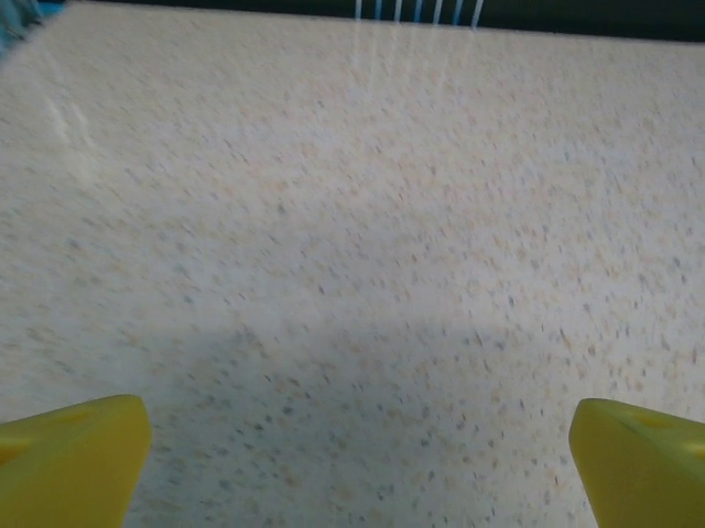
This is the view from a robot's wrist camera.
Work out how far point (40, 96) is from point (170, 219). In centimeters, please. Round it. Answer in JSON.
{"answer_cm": 16}
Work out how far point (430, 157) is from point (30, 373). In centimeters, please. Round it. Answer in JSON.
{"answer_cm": 23}
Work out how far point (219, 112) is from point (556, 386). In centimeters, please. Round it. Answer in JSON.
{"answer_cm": 26}
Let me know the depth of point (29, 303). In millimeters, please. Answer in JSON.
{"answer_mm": 190}
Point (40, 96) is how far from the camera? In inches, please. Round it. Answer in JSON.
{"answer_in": 11}
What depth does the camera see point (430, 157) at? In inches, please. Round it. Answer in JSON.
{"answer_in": 11}
